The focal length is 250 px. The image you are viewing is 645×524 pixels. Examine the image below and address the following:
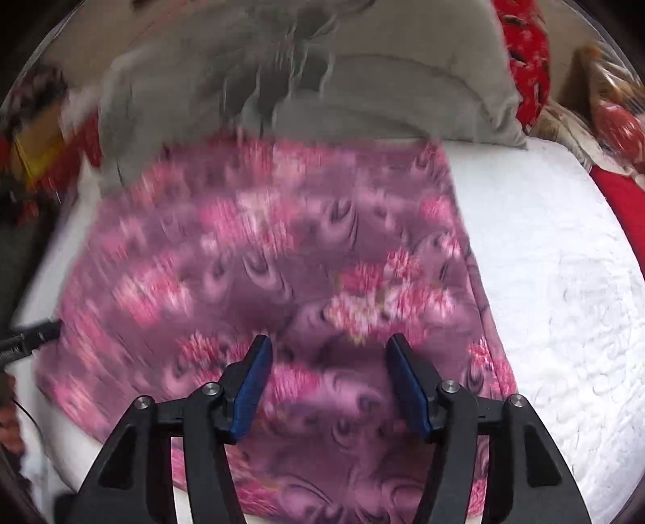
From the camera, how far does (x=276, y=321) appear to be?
120 mm

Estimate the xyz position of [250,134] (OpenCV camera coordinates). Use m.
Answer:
(-0.079, -0.146, 0.221)

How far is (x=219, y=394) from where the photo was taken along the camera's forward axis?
0.07 meters

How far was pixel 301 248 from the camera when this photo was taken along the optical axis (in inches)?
5.53

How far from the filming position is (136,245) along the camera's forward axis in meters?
0.16

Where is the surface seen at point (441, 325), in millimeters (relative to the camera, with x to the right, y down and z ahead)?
(59, 27, 115)

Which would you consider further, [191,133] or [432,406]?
[191,133]

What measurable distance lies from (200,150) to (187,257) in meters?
0.15

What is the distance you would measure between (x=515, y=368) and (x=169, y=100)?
1.366 feet

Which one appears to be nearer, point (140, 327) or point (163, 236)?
point (140, 327)

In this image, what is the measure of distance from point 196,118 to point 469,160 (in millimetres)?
309

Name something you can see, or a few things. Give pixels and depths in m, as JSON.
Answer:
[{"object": "garment", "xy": [281, 274], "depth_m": 0.131}]

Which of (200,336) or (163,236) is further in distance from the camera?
(163,236)

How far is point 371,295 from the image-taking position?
0.12 meters

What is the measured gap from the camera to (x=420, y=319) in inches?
4.61

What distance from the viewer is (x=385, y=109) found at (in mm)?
201

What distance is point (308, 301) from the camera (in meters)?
0.12

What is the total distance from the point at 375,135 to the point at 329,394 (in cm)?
23.4
